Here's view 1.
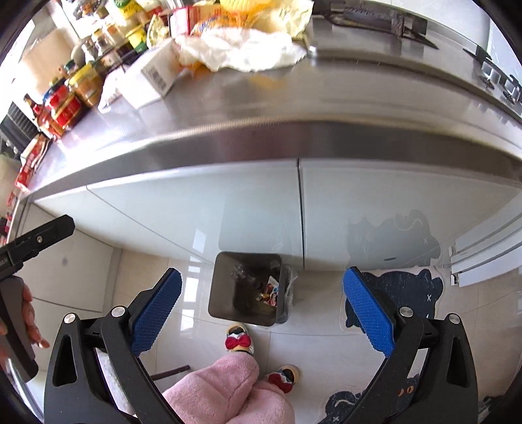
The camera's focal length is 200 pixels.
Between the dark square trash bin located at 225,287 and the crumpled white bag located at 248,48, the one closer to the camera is the crumpled white bag.
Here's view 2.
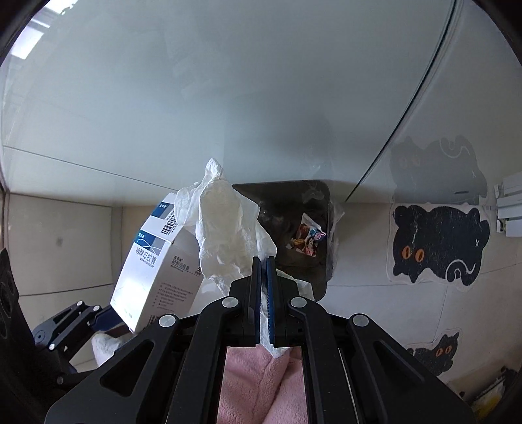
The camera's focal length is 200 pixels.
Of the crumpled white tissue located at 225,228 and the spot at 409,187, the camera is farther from the spot at 409,187.
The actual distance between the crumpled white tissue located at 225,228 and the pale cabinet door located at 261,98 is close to 8 centimeters.
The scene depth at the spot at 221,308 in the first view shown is 55 centimeters.
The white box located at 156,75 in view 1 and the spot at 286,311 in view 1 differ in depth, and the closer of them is the white box located at 156,75 in view 1.
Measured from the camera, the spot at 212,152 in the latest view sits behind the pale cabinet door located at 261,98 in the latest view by 10 centimeters.
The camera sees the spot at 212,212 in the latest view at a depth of 11 centimeters.
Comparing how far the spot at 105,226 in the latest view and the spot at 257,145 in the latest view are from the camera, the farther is the spot at 105,226 in the latest view.
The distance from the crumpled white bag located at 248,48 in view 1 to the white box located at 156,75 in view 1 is 10 centimeters.
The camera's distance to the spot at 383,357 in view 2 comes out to 5 centimeters.
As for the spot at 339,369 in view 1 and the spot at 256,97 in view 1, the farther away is the spot at 339,369 in view 1.
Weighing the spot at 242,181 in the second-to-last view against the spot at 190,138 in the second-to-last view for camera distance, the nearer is the spot at 190,138 in the second-to-last view.
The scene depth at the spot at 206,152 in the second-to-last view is 14 centimeters.
